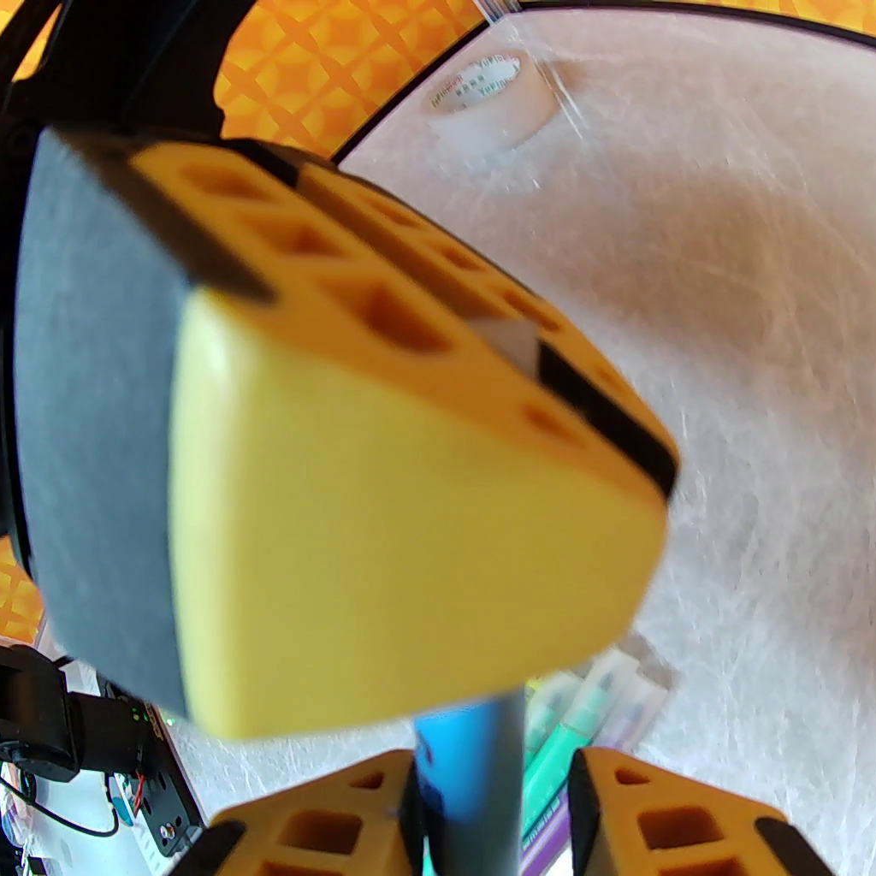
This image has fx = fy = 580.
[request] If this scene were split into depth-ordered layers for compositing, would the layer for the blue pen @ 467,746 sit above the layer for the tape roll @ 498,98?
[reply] Yes
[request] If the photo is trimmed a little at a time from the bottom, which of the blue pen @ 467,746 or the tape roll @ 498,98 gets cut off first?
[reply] The blue pen
